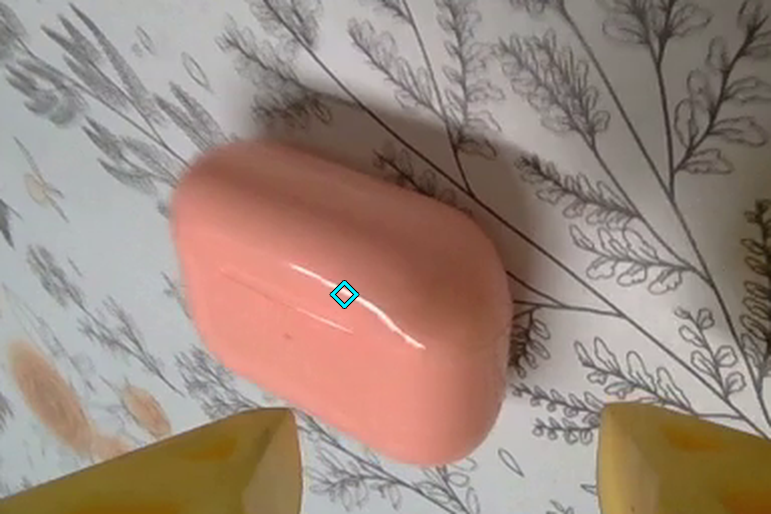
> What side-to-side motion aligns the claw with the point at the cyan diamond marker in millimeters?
Left: 14 mm.
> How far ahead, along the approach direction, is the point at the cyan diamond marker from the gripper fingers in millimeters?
About 16 mm.
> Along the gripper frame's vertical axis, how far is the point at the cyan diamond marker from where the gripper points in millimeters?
Up: 10 mm.
